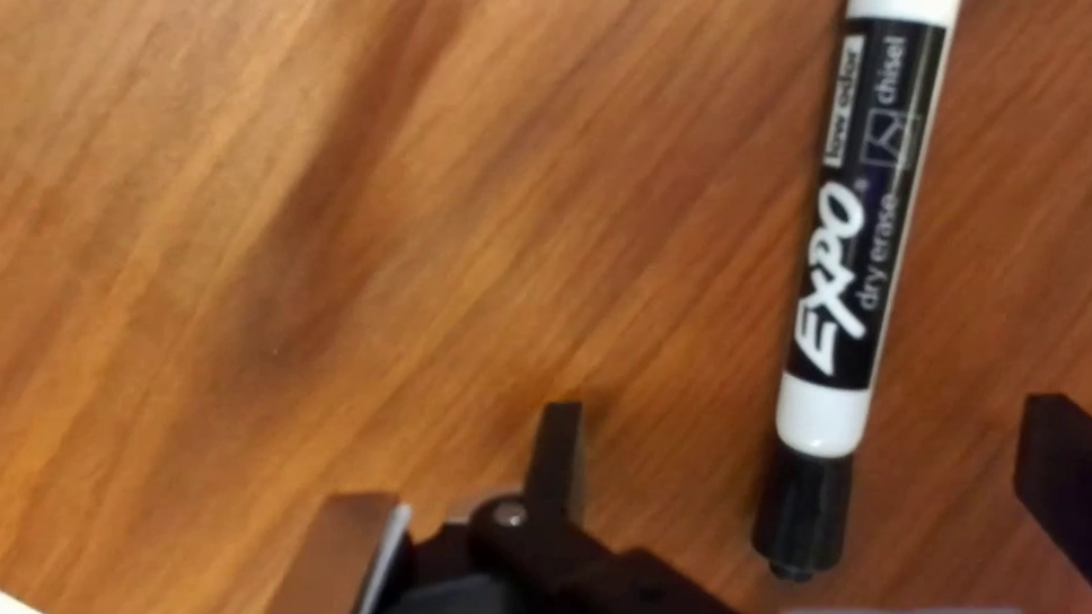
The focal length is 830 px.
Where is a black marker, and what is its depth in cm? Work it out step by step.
Pixel: (878, 184)
Endpoints: (807, 237), (902, 258)
Size in the image = √((902 - 807)² + (258 - 237)²) = 97 px
Actual size ≈ 1.7 cm
Distance from the camera = focal length × actual size / size in the image = 830 × 1.7 / 97 = 14.5 cm
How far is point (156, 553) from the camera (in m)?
0.162
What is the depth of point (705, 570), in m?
0.171
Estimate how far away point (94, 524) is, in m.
0.160
